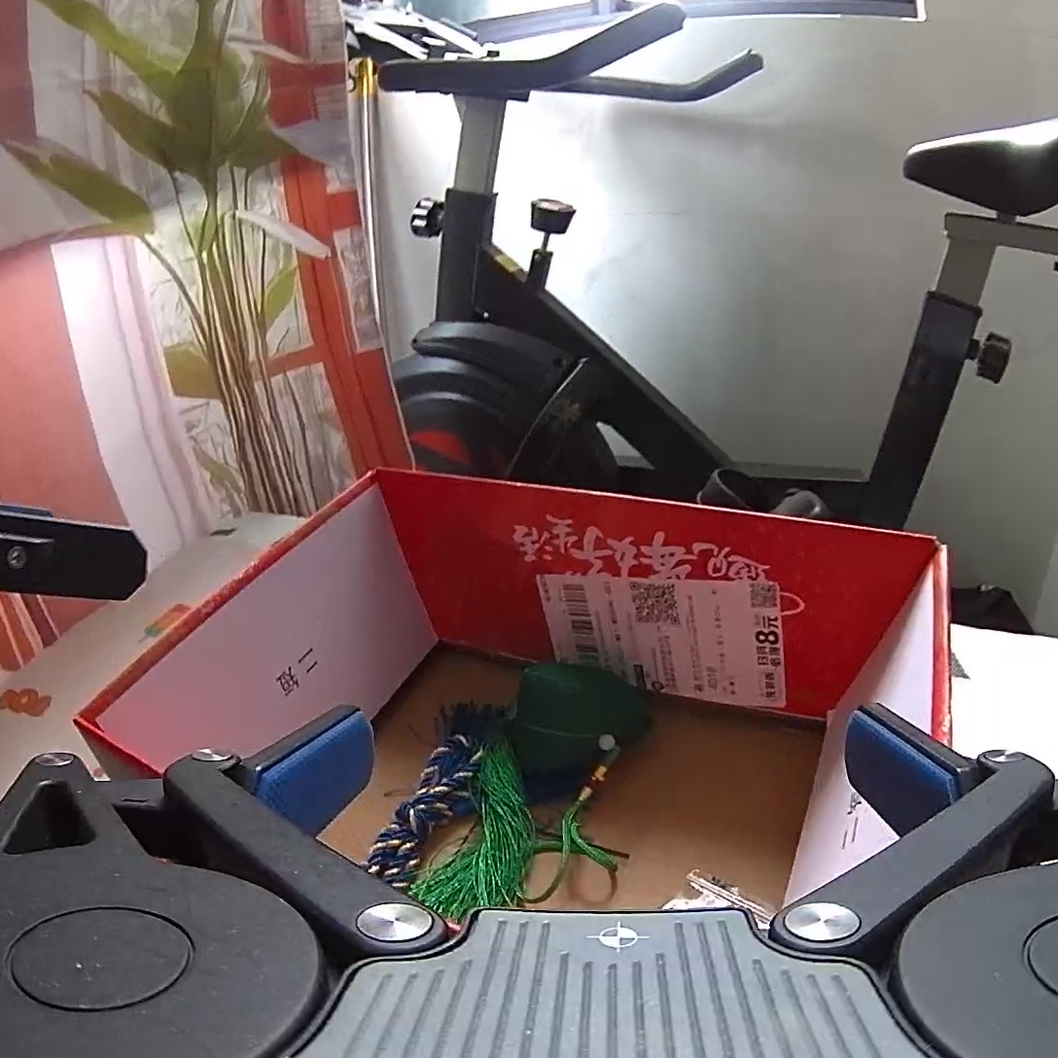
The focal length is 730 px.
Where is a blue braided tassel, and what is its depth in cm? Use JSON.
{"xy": [421, 808], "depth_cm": 31.6}
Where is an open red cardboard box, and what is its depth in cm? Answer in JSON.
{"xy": [470, 570], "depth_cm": 39.4}
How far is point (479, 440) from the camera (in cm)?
93.8
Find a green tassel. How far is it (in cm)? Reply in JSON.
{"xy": [489, 842], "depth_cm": 30.6}
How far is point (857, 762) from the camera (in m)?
0.129
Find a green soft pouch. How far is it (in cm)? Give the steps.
Pixel: (577, 716)
Edge pixels: (510, 720), (651, 720)
Size in the image = 651 − 510 = 141 px
True size ≈ 6.9 cm
Distance from the camera = focal length × true size / size in the image = 730 × 6.9 / 141 = 35.7 cm
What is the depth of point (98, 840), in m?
0.063
